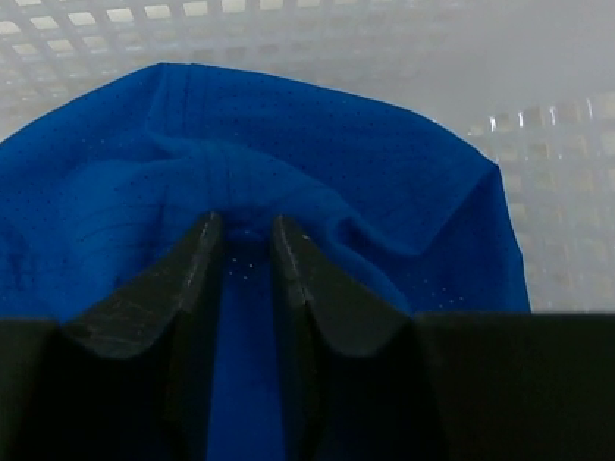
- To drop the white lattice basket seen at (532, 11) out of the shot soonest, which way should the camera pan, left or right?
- Left
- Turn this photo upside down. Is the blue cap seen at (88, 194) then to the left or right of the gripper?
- Right
